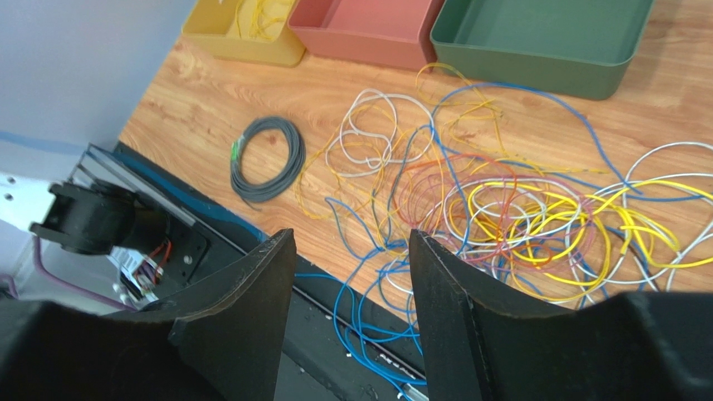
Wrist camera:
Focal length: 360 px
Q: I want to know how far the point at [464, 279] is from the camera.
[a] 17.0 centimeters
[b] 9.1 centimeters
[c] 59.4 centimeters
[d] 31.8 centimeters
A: [b]
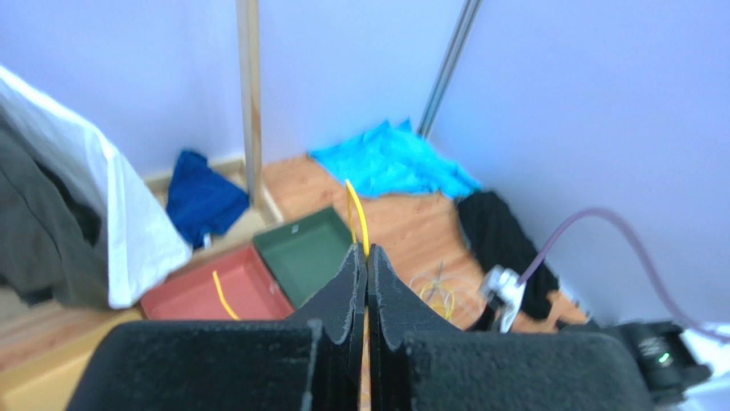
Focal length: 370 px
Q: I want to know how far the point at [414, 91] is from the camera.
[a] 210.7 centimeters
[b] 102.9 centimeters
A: [b]
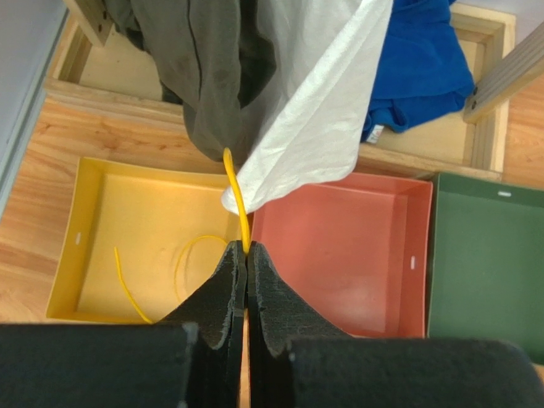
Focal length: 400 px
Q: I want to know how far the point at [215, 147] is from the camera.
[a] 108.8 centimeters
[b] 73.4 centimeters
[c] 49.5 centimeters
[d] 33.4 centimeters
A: [d]
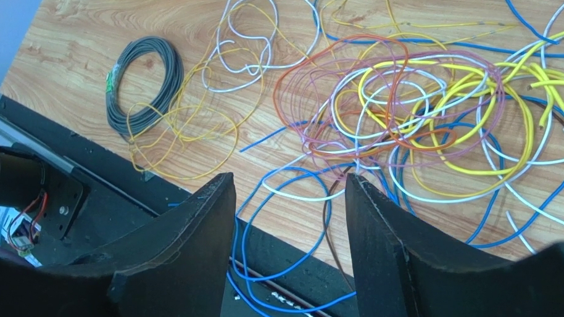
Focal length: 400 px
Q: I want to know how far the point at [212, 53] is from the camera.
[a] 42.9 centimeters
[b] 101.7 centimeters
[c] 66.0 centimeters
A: [a]
